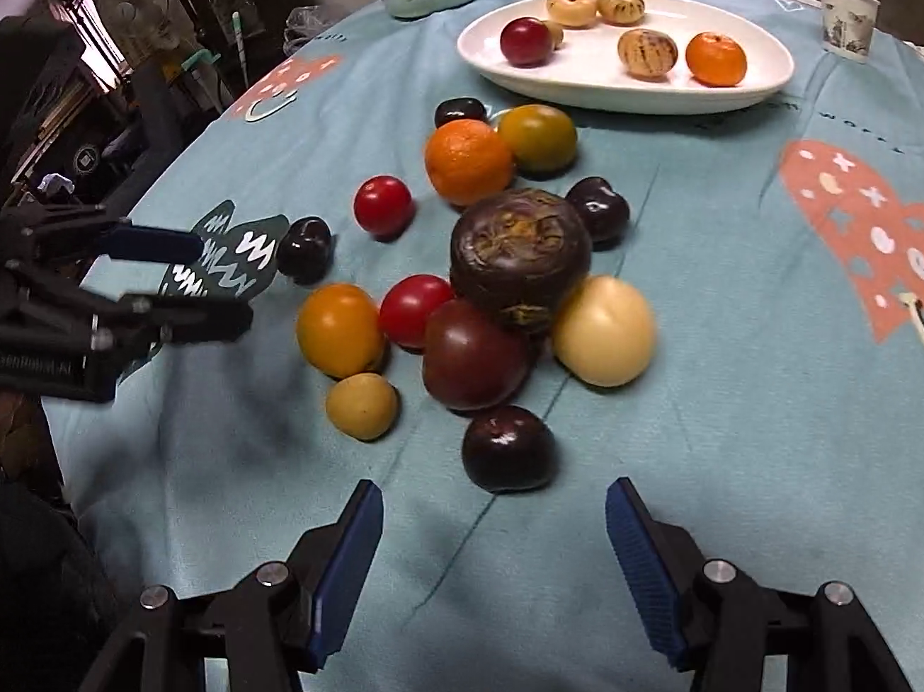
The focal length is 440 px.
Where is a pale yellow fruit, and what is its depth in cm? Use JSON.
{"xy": [362, 404], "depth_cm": 15.6}
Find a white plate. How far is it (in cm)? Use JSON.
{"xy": [559, 81], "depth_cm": 19.4}
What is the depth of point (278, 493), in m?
0.16
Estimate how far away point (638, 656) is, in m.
0.12
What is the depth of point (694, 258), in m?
0.17
